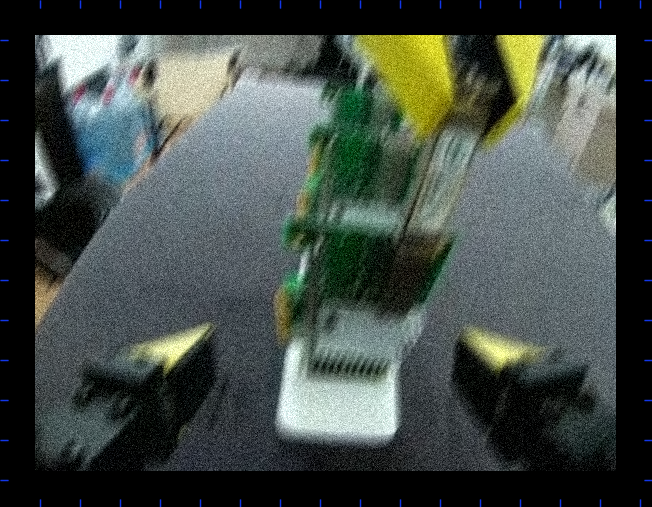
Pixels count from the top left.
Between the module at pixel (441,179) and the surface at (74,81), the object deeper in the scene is the surface at (74,81).
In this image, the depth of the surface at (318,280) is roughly 5in.
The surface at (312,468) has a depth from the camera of 7in.
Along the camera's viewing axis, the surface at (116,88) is 58in out.
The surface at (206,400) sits 8in from the camera.
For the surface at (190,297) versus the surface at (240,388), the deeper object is the surface at (190,297).
